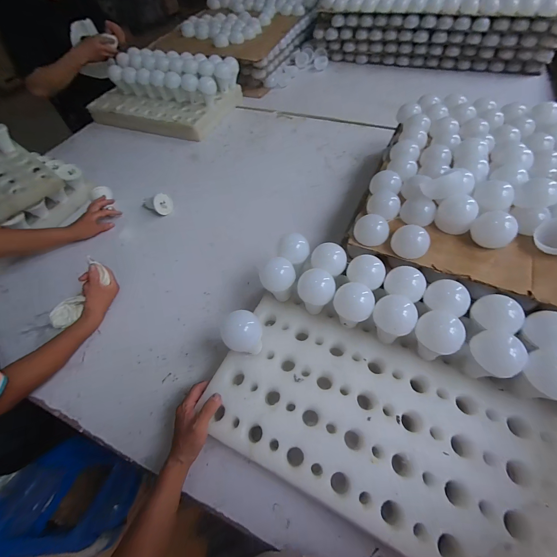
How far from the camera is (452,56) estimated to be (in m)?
1.219

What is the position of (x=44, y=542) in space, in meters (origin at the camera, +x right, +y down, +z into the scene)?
(-0.677, 0.763, 0.784)

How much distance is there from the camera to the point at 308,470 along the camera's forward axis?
397mm

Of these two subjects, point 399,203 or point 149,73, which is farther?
point 149,73

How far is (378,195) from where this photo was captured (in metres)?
0.564

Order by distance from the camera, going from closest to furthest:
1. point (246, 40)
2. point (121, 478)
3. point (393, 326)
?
1. point (393, 326)
2. point (121, 478)
3. point (246, 40)

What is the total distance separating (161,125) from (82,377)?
38.16 inches

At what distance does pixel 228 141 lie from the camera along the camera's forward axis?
1043mm

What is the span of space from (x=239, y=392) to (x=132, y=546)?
21.9 cm

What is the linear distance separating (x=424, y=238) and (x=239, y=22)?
4.988 ft

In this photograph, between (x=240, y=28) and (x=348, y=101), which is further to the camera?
(x=240, y=28)

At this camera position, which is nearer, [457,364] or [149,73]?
[457,364]

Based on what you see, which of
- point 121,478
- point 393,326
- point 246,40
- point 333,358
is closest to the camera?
point 393,326

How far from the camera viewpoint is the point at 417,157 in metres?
0.642

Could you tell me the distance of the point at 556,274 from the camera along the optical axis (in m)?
0.458

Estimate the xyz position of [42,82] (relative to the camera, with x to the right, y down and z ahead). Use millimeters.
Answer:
(-1000, -833, 1150)

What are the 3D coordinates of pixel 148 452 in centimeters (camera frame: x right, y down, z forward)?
(-22.9, 30.7, 47.9)

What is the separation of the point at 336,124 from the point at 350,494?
3.697 feet

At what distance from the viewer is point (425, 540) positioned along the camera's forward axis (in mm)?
341

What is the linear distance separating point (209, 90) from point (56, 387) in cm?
108.0

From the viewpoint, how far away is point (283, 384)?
0.465m

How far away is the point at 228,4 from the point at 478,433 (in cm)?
222.3

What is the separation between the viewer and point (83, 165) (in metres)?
1.107
